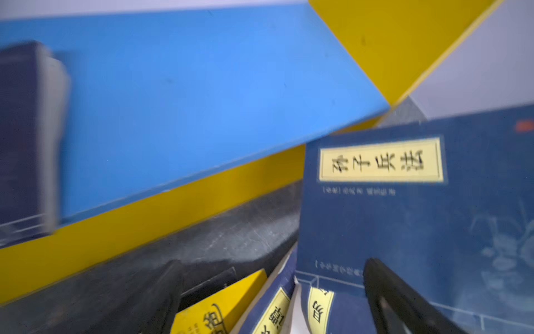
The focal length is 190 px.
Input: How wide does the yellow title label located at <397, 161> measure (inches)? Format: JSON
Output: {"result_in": 1.2}
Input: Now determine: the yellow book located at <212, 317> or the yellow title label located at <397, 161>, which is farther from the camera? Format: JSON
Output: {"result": "yellow book"}
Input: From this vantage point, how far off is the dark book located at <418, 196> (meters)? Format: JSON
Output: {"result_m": 0.133}
